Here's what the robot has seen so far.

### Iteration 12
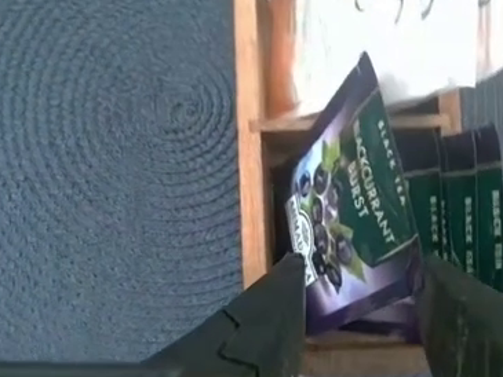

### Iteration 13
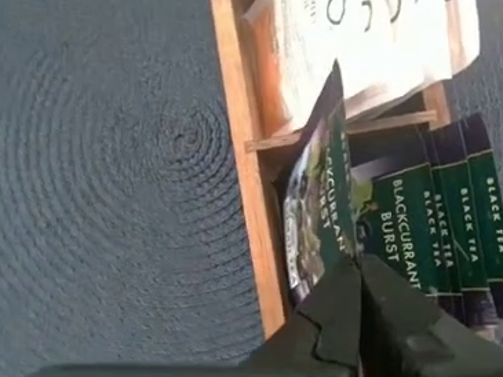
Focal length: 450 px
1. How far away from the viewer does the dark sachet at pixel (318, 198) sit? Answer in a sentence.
The depth is 119 mm.
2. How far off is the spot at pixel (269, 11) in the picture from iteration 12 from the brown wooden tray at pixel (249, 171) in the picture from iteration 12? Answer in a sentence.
It's about 73 mm.
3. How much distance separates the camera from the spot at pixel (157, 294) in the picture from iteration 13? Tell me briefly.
Around 212 mm.
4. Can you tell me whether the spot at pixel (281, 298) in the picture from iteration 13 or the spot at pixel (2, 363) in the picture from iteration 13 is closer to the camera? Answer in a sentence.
The spot at pixel (281, 298) in the picture from iteration 13 is nearer the lens.
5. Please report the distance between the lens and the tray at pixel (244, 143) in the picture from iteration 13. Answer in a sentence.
It's about 166 mm away.
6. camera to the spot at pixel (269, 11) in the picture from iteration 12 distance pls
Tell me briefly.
186 mm from the camera.
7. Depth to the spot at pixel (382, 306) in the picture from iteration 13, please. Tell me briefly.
About 77 mm from the camera.
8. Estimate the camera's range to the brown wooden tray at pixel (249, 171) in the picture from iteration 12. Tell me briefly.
About 157 mm.
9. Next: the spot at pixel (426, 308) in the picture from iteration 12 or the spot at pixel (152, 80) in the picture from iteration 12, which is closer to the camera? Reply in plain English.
Closer: the spot at pixel (426, 308) in the picture from iteration 12
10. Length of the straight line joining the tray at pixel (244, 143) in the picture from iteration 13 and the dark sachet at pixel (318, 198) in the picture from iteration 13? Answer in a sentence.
My estimate is 54 mm.
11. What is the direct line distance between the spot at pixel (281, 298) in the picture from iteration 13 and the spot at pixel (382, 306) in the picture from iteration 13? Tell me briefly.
81 mm
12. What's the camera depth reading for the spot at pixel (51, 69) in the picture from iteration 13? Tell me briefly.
238 mm, roughly.
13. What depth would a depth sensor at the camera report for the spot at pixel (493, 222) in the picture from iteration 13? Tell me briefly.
Depth: 130 mm.
